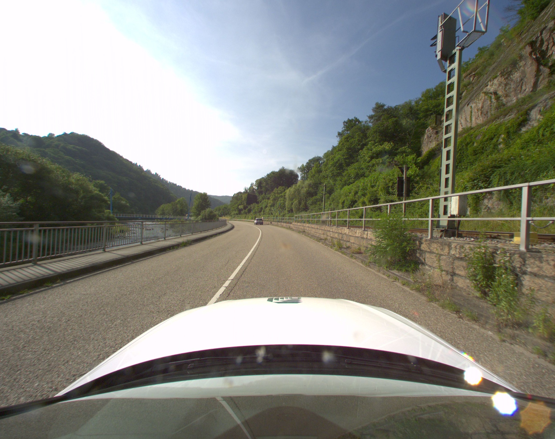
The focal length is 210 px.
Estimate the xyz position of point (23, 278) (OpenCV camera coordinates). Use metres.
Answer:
(-5.73, 1.32, 4.61)

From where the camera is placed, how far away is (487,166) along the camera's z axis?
12561 millimetres

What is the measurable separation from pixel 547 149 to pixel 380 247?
10.5 meters

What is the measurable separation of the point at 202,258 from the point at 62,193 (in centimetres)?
5421

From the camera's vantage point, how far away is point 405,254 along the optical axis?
5.74 metres

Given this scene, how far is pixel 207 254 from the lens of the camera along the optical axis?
9.06 meters

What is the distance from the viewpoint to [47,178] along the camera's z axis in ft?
127

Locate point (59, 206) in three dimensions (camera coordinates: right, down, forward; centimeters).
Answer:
(-4872, -247, 4567)

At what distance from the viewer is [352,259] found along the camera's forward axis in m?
7.66

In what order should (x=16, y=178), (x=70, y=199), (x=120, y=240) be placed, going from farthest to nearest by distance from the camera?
1. (x=70, y=199)
2. (x=16, y=178)
3. (x=120, y=240)

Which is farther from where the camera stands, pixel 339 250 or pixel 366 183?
pixel 366 183

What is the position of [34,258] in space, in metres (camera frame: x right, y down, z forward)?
(-7.14, 1.14, 6.00)

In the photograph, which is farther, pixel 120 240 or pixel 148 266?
pixel 120 240

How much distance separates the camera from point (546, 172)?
962 centimetres

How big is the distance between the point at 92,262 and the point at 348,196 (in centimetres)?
3423

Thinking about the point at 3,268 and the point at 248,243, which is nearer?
the point at 3,268

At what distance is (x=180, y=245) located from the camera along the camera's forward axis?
458 inches

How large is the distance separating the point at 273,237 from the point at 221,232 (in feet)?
26.4

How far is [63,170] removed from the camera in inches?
1824

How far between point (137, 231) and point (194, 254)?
13.2ft

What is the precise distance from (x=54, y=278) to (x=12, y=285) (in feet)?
2.38

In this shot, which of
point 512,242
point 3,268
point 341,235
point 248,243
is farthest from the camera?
point 248,243

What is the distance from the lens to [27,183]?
4028 centimetres
